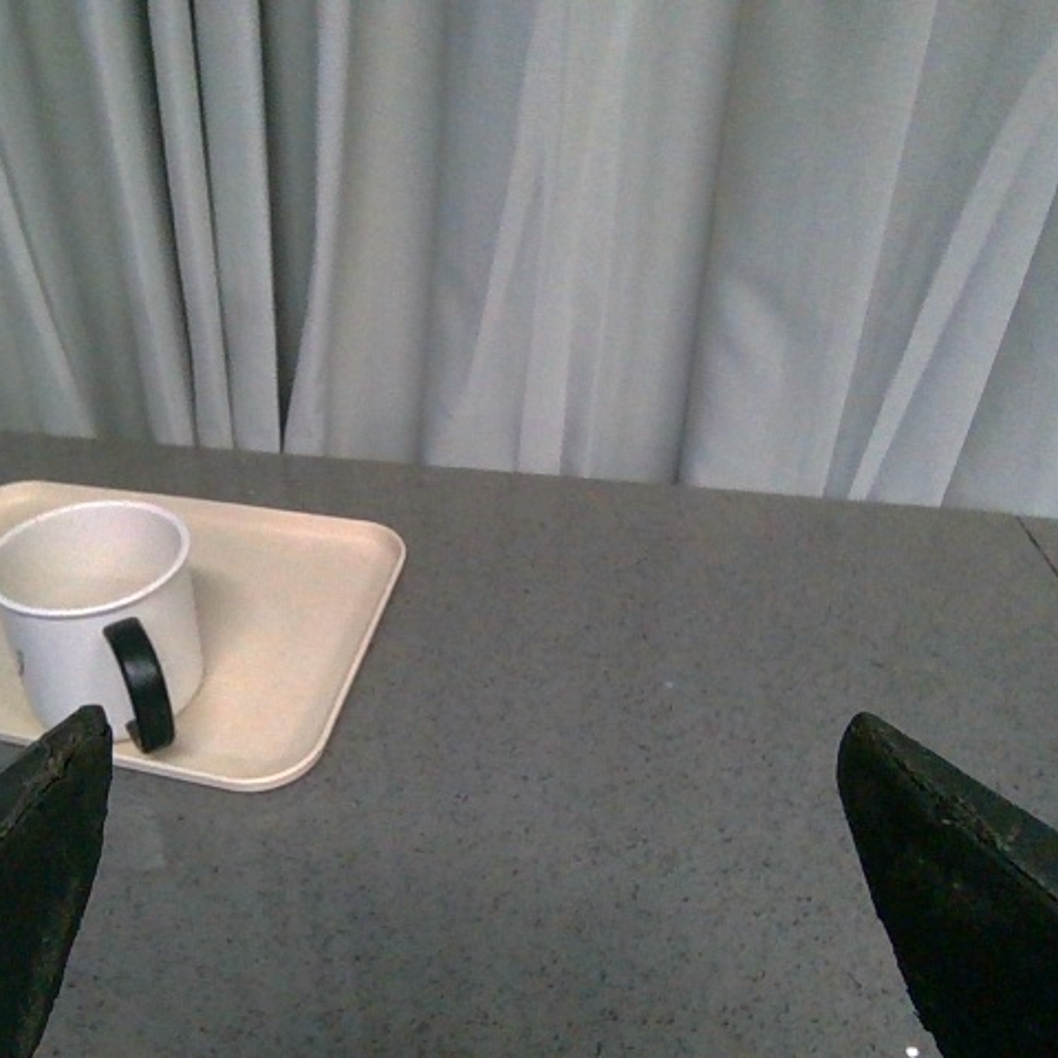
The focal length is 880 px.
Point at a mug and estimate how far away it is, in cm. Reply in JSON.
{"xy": [87, 583], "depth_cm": 46.3}
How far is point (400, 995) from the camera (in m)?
0.319
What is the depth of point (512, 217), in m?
0.527
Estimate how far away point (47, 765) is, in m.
0.085
